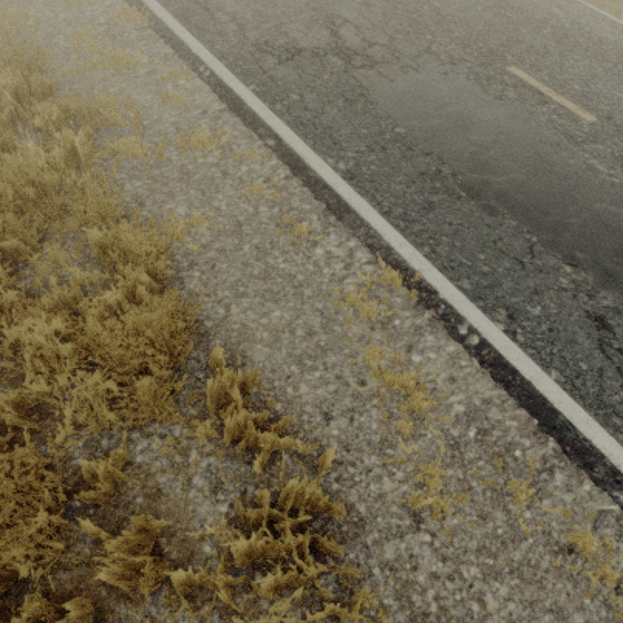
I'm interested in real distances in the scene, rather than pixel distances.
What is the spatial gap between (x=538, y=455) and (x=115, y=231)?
3959mm

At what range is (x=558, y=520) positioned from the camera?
339 centimetres

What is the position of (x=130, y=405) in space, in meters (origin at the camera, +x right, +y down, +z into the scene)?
(-1.16, 0.62, 3.13)

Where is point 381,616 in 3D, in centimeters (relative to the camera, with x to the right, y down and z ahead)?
(42, 183, 276)

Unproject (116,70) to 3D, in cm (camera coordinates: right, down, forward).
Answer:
(-246, -299, 671)

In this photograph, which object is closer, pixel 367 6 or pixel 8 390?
pixel 8 390

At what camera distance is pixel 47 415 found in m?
3.63

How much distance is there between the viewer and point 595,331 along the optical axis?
14.3 ft

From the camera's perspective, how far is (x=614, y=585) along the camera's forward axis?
3.13m

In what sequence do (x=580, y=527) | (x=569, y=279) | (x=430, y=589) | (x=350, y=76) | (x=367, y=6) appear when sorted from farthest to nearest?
(x=367, y=6)
(x=350, y=76)
(x=569, y=279)
(x=580, y=527)
(x=430, y=589)

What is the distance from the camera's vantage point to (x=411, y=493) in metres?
3.33

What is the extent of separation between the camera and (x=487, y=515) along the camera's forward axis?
338cm

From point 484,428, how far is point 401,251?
6.26ft

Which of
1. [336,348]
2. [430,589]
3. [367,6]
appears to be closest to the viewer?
[430,589]

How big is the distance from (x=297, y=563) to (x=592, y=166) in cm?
559

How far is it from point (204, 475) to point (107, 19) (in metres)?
7.22

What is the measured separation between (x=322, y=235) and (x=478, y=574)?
3.28 m

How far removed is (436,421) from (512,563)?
3.73 feet

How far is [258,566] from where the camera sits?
302 centimetres

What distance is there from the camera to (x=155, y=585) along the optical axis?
275cm

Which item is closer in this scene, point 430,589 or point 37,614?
point 37,614

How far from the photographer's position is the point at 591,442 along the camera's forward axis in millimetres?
3688

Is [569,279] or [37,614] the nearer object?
[37,614]
